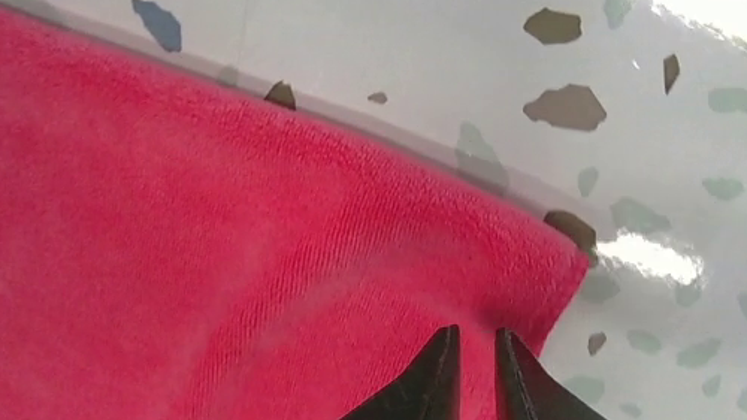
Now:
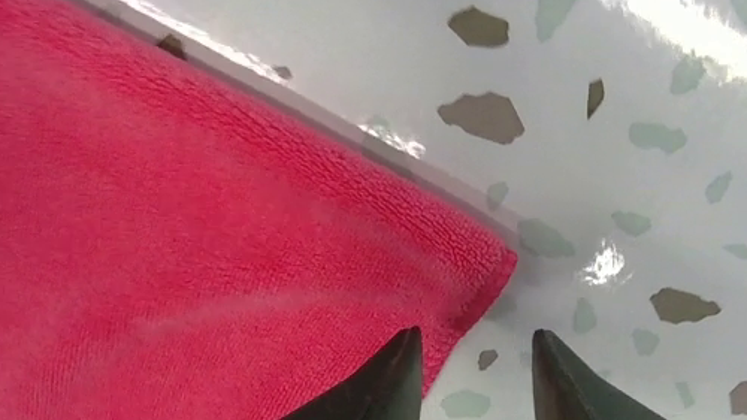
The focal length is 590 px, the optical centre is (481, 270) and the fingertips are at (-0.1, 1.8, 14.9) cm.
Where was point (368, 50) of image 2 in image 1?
[452, 65]
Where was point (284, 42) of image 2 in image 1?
[377, 72]
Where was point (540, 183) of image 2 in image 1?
[627, 162]
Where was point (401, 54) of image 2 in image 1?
[483, 64]
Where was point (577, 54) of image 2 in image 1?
[648, 34]
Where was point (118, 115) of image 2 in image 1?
[235, 165]
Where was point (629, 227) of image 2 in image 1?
[721, 193]
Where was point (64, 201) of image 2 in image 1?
[194, 249]
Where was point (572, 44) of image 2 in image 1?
[643, 25]
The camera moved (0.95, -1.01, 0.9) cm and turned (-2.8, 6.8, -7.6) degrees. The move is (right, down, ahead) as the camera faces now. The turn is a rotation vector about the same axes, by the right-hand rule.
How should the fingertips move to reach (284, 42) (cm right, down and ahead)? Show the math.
In image 1: (377, 72)
Lens distortion: small
Without the rotation = (377, 72) rotated by (2.8, -6.8, 7.6) degrees = (331, 16)
Shift in x = 331 - 284 = 47 px
Pixels from centre = 331 - 481 = -150 px
Depth = (focal length * move right - pixels from centre * move ahead) / shift = (590 * 0.95 - (-150) * 0.9) / 47 = (560.5 - (-135)) / 47 = 695.5 / 47 = 14.8 cm
Right of the camera = (x - centre x) * depth / focal length = (284 - 481) * 14.8 / 590 = -4.9 cm
Down from the camera = (y - centre y) * depth / focal length = (42 - 270) * 14.8 / 590 = -5.7 cm
Offset = (right, down, depth) - fingertips = (-4.9, -5.7, 14.8) - (-0.1, 1.8, 14.9) = (-4.8, -7.5, -0.1) cm
Would the fingertips close on that exact spot? no
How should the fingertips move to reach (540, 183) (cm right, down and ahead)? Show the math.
In image 1: (627, 162)
Lens distortion: small
Without the rotation = (627, 162) rotated by (2.8, -6.8, 7.6) degrees = (570, 150)
Shift in y = 150 - 183 = -33 px
Pixels from centre = 150 - 270 = -120 px
Depth = (focal length * move down - pixels from centre * move ahead) / shift = (590 * (-1.01) - (-120) * 0.9) / (-33) = (-595.9 - (-108)) / (-33) = -487.9 / (-33) = 14.8 cm
Right of the camera = (x - centre x) * depth / focal length = (540 - 481) * 14.8 / 590 = 1.5 cm
Down from the camera = (y - centre y) * depth / focal length = (183 - 270) * 14.8 / 590 = -2.2 cm
Offset = (right, down, depth) - fingertips = (1.5, -2.2, 14.8) - (-0.1, 1.8, 14.9) = (1.6, -4.0, -0.1) cm
Would the fingertips close on that exact spot? no
